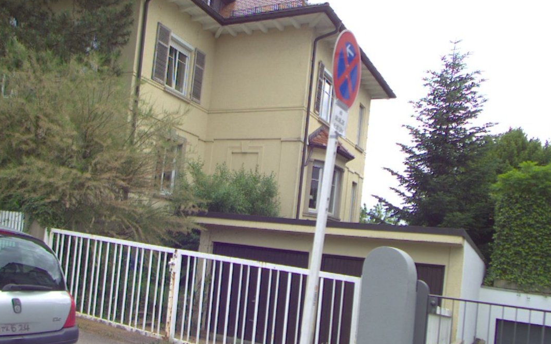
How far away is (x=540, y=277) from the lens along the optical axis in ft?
45.9

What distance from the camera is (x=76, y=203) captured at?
7.85 metres

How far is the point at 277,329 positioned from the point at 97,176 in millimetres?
5405

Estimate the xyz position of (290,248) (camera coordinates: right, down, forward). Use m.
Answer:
(0.32, 1.67, 11.52)

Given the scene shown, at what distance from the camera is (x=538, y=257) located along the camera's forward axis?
1418 centimetres

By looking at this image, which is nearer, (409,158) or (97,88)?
(97,88)

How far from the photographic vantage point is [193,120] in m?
18.2

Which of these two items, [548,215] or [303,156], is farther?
[303,156]

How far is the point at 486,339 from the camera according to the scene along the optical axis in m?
14.0

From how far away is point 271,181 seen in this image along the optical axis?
16.1m

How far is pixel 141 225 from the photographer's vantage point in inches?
354

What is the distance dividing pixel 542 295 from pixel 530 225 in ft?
6.11

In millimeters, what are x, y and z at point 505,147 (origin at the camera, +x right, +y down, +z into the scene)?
(9327, -899, 21979)

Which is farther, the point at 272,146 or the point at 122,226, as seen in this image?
the point at 272,146

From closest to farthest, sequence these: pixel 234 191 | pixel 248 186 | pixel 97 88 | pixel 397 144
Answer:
pixel 97 88 < pixel 234 191 < pixel 248 186 < pixel 397 144

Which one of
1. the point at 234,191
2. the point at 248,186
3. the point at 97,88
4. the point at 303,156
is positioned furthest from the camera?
the point at 303,156

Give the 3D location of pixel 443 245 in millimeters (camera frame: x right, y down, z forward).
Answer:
(3247, 1398, 10151)

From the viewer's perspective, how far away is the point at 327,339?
428 inches

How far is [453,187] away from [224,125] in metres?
8.25

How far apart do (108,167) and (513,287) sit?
1130 centimetres

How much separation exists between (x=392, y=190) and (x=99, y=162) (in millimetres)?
13192

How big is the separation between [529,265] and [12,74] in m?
13.2

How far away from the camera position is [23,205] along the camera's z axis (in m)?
8.87
